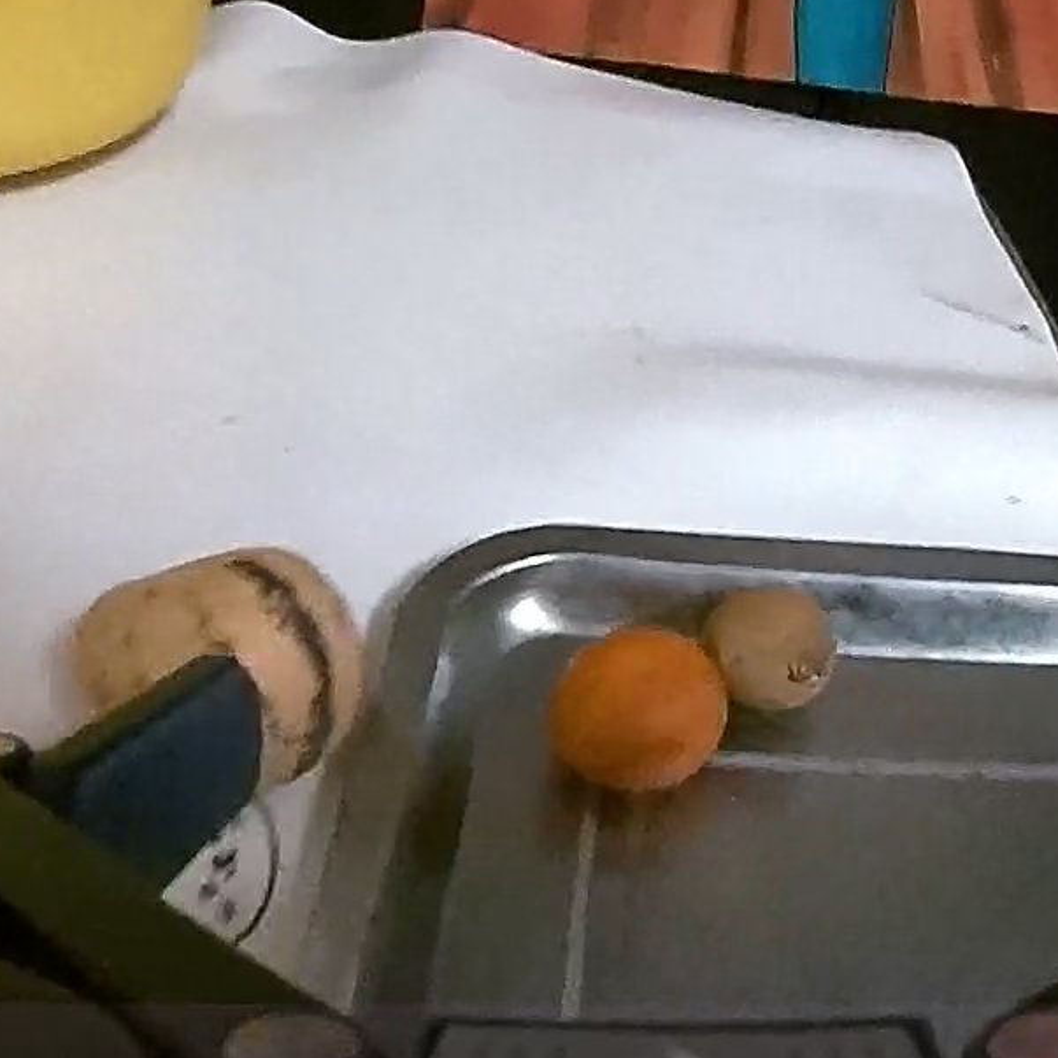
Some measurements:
The metal tray at [909, 843] and the small orange fruit at [637, 716] are 2 in apart.
